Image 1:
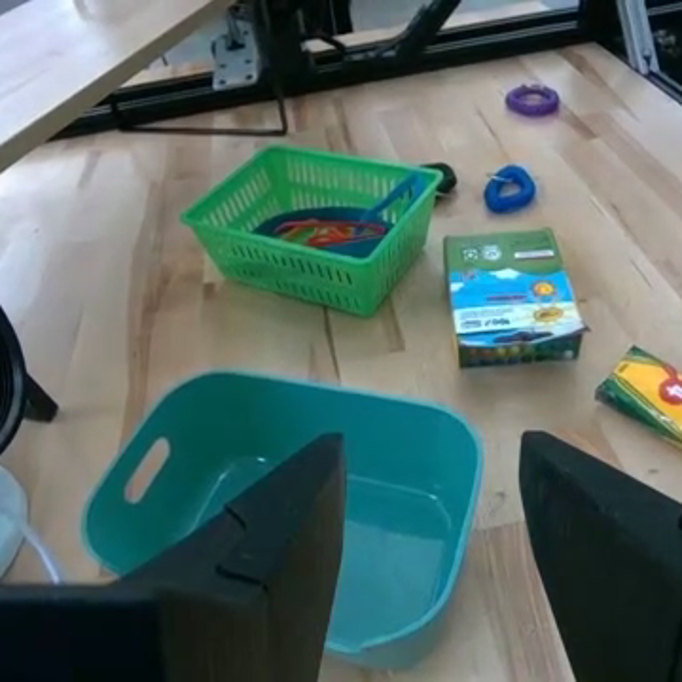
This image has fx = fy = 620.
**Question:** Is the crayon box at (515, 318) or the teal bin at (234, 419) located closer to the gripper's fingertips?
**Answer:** teal bin

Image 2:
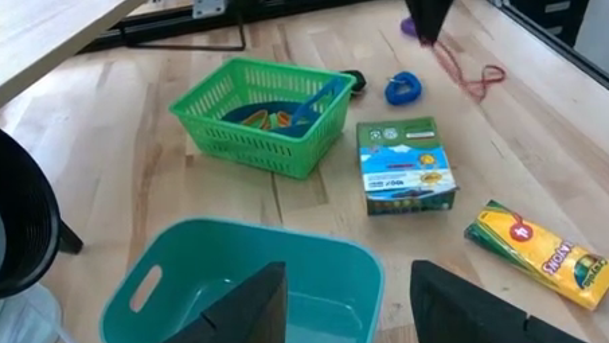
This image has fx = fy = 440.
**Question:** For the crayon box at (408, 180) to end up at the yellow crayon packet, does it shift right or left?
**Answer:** right

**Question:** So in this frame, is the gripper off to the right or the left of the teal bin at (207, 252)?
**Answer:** right

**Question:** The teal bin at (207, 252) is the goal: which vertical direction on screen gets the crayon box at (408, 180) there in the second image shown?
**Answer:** down

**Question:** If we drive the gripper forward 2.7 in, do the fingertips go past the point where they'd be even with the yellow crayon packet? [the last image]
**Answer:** No

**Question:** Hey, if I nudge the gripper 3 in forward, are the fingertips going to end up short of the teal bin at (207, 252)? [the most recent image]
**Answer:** Yes

